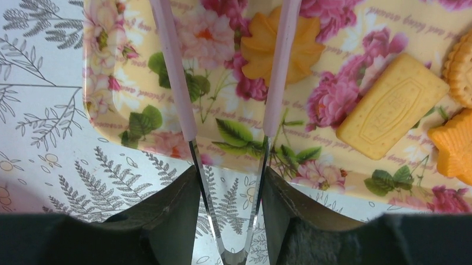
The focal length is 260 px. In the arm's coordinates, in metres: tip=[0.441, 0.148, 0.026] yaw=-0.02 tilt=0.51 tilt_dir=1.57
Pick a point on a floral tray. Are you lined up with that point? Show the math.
Floral tray: at (376, 26)
Spot straight below the gripper: (230, 166)
Offset right in the image ≈ 0.076 m
Offset up in the image ≈ 0.078 m
Image right, in the arm's axes = (cos(yaw), sin(yaw)) = (cos(-0.02), sin(-0.02)) = (1.000, -0.020)
Image up, in the arm's axes = (-sin(yaw), cos(yaw)) = (0.020, 1.000)
Move = offset right × image right + offset up × image up = 0.076 × (1.000, -0.020) + 0.078 × (0.020, 1.000) = (0.078, 0.076) m
New position = tip + move = (0.441, 0.148) + (0.078, 0.076) = (0.519, 0.224) m
Length of the move = √(0.078² + 0.076²) = 0.109 m
Lined up (within 0.02 m)? 0.109 ≥ 0.02, so no
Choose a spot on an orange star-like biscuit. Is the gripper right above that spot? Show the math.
Orange star-like biscuit: at (454, 137)
Spot straight below the gripper: (230, 166)
Offset right in the image ≈ 0.129 m
Offset up in the image ≈ 0.019 m
Image right, in the arm's axes = (cos(yaw), sin(yaw)) = (cos(-0.02), sin(-0.02)) = (1.000, -0.020)
Image up, in the arm's axes = (-sin(yaw), cos(yaw)) = (0.020, 1.000)
Move = offset right × image right + offset up × image up = 0.129 × (1.000, -0.020) + 0.019 × (0.020, 1.000) = (0.129, 0.016) m
New position = tip + move = (0.441, 0.148) + (0.129, 0.016) = (0.570, 0.164) m
Length of the move = √(0.129² + 0.016²) = 0.130 m
Lined up (within 0.02 m)? 0.130 ≥ 0.02, so no
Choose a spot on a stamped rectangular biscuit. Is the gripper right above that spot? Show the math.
Stamped rectangular biscuit: at (407, 90)
Spot straight below the gripper: (230, 166)
Offset right in the image ≈ 0.095 m
Offset up in the image ≈ 0.045 m
Image right, in the arm's axes = (cos(yaw), sin(yaw)) = (cos(-0.02), sin(-0.02)) = (1.000, -0.020)
Image up, in the arm's axes = (-sin(yaw), cos(yaw)) = (0.020, 1.000)
Move = offset right × image right + offset up × image up = 0.095 × (1.000, -0.020) + 0.045 × (0.020, 1.000) = (0.096, 0.043) m
New position = tip + move = (0.441, 0.148) + (0.096, 0.043) = (0.537, 0.191) m
Length of the move = √(0.096² + 0.043²) = 0.105 m
Lined up (within 0.02 m)? 0.105 ≥ 0.02, so no
